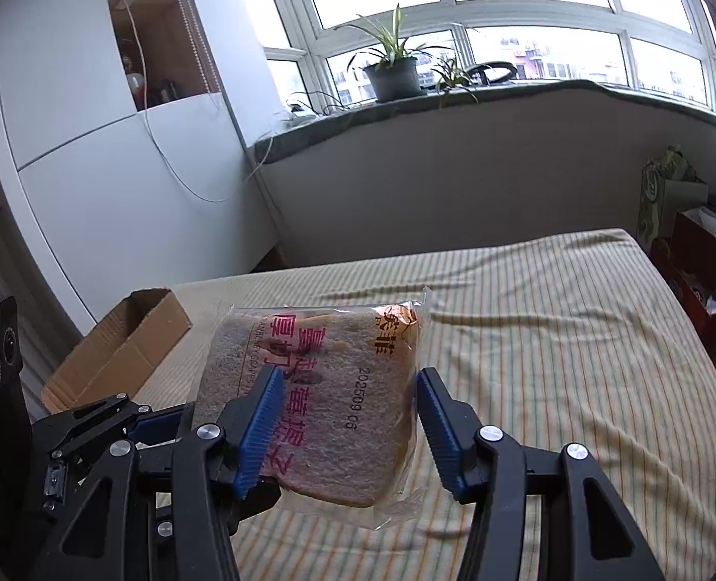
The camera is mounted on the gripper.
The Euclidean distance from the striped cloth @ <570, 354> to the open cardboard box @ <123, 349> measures 47.6cm.
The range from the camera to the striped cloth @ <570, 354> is 21.0cm.
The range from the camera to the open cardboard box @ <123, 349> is 29.8cm.
